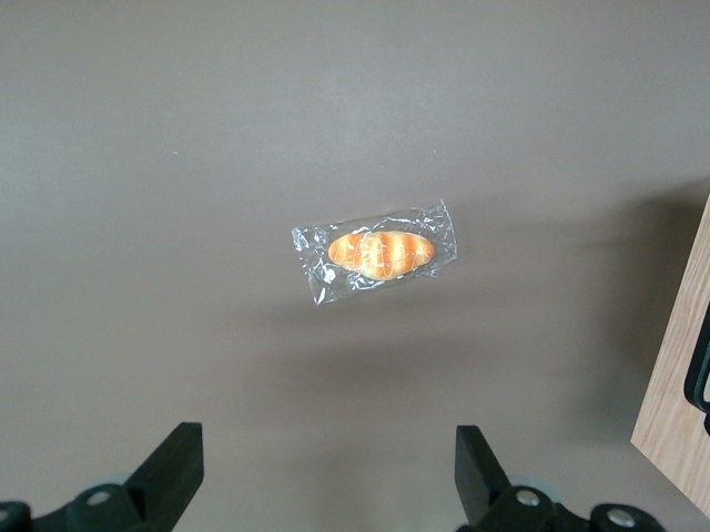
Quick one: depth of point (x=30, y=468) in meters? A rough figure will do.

0.64 metres

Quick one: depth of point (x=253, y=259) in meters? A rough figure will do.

0.57 metres

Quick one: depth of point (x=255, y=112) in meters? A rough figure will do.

0.54 metres

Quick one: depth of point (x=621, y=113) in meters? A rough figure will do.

0.52 metres

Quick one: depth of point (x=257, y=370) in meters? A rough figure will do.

0.60 metres

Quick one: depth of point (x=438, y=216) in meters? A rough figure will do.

0.55 metres

